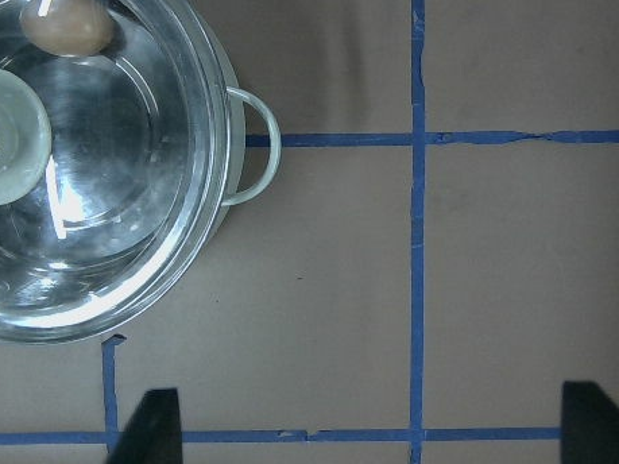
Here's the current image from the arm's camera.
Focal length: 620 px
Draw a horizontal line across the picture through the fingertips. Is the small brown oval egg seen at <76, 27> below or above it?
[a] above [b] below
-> a
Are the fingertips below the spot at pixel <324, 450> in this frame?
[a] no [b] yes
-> a
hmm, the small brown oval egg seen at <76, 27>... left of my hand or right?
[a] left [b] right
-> a
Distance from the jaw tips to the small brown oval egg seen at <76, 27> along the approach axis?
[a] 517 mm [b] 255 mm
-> b
